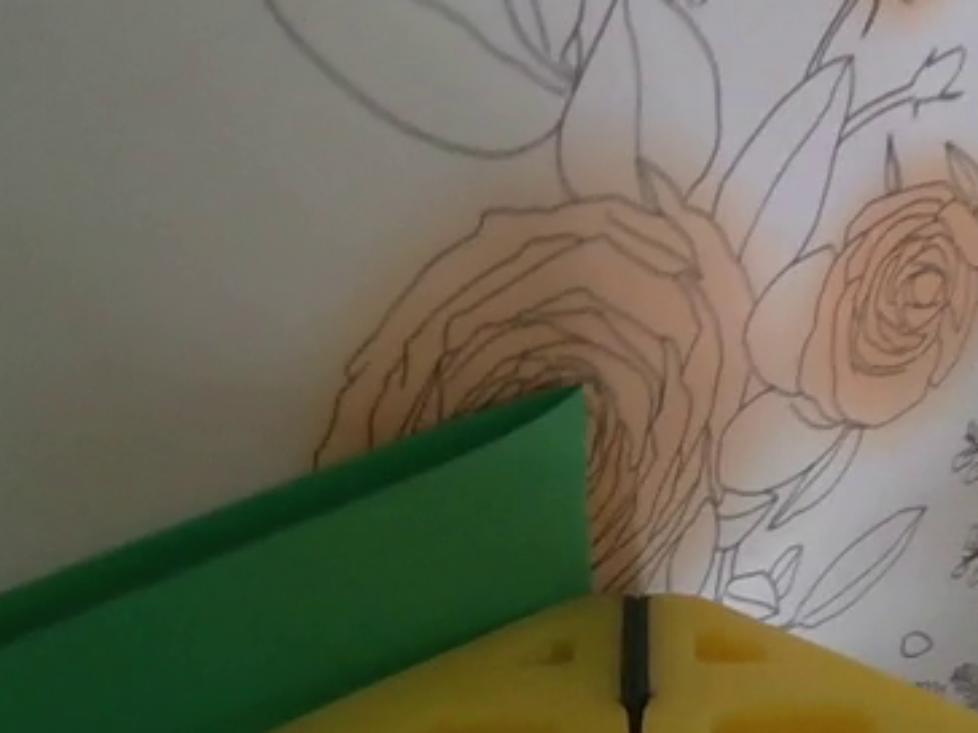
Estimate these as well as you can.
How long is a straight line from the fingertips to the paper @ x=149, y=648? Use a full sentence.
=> The separation between the fingertips and the paper @ x=149, y=648 measures 4.3 cm.
